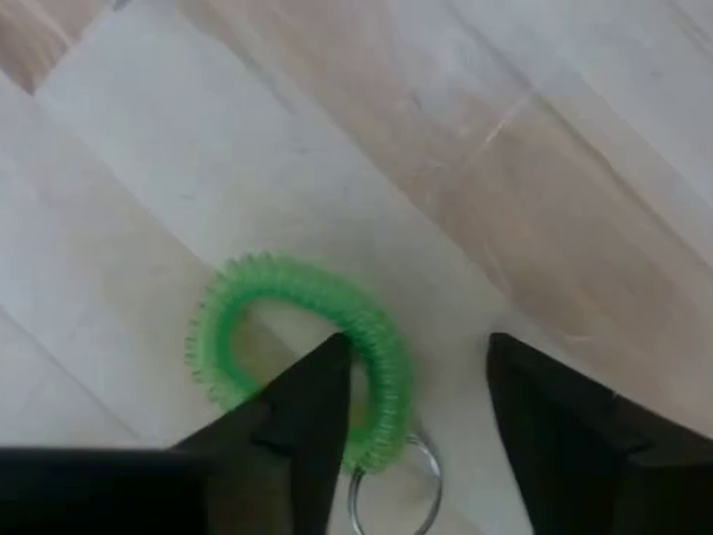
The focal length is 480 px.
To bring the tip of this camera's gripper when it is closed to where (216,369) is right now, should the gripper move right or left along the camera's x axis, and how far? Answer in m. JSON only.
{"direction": "left", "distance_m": 0.045}

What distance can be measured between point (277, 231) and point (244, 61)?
3.6cm

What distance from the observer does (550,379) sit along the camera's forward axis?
0.258ft

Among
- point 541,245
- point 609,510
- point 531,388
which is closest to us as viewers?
point 609,510

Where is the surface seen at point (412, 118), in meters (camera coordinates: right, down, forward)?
(0.012, -0.031, 0.099)

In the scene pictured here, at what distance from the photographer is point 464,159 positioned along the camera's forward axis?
0.327 feet

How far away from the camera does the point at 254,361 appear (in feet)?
0.355

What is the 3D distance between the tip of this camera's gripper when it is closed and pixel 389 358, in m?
0.012

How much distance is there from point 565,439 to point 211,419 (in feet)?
0.257

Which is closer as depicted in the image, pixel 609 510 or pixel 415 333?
pixel 609 510

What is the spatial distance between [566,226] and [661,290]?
24 mm

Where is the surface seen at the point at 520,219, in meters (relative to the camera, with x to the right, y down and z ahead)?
(0.034, -0.010, 0.100)

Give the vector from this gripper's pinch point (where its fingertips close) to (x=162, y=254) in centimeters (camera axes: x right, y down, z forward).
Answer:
(-5.8, -2.2, 0.0)

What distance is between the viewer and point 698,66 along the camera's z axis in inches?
3.64

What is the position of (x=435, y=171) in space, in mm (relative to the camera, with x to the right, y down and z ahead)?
(17, -20, 100)

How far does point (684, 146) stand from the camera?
95 millimetres

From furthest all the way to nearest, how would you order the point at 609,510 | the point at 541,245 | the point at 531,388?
the point at 541,245, the point at 531,388, the point at 609,510

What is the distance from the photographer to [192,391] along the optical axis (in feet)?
0.370

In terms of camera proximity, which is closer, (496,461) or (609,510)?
(609,510)

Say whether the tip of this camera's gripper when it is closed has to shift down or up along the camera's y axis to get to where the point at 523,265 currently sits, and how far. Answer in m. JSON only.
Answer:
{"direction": "up", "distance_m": 0.020}

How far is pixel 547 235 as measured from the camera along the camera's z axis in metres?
0.100

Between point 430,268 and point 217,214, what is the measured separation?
0.048 meters

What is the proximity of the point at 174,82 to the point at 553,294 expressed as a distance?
0.092 m

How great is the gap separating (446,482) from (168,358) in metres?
0.070

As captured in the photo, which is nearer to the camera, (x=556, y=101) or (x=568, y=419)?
(x=568, y=419)

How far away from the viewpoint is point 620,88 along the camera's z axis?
3.72 inches

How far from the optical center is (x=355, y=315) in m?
0.100
